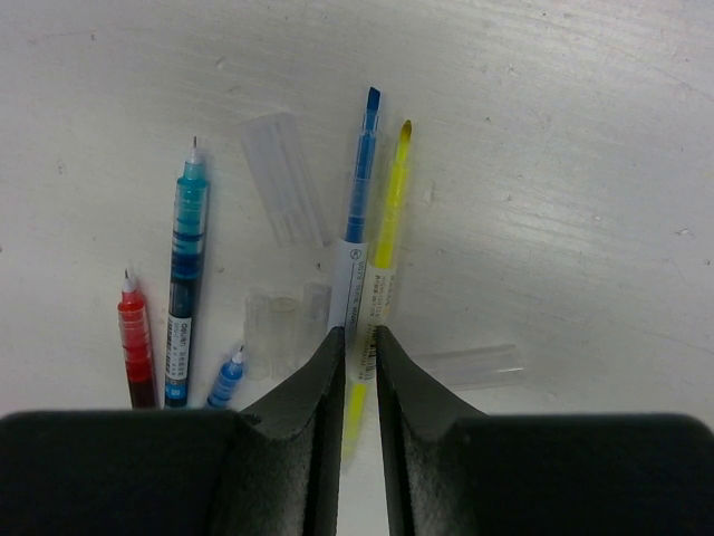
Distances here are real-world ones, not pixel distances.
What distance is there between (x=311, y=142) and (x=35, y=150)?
93 millimetres

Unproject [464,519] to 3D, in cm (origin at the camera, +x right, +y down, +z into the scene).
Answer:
(0.8, 2.0, 3.6)

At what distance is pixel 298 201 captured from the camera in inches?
5.55

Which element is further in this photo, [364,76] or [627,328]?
[627,328]

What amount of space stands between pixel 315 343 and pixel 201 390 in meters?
0.056

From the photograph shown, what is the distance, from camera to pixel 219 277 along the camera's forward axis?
15.7 centimetres

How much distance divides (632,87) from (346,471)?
0.586ft

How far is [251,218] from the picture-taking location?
0.477 feet

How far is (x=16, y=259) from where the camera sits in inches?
6.42

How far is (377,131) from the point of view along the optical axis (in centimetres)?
12.8

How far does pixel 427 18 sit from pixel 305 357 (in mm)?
120

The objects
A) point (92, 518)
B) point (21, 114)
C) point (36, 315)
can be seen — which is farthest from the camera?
point (36, 315)

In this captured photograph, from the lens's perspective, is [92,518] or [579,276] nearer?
[92,518]

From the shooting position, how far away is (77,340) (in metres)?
0.178

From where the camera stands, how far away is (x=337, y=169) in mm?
135

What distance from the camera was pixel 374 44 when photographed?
118 millimetres

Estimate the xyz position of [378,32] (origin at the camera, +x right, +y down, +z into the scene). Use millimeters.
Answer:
(3, -65, 117)

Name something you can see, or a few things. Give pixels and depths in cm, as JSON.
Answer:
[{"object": "red pen", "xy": [137, 347], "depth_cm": 16.8}, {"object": "tabletop", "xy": [558, 168], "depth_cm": 12.8}, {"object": "teal pen", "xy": [187, 280], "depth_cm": 15.2}, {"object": "yellow pen", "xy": [391, 223], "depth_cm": 14.0}, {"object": "blue pen", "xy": [359, 180], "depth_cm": 13.3}]
